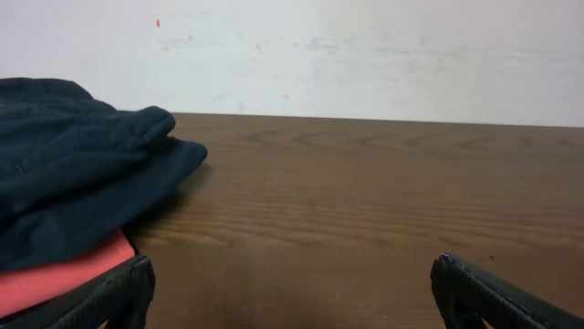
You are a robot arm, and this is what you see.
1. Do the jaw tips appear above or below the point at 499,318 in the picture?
Above
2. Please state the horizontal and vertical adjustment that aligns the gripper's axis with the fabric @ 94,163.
Left by 171 millimetres, then down by 37 millimetres
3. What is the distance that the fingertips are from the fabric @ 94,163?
About 234 millimetres
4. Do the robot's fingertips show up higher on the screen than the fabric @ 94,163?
No
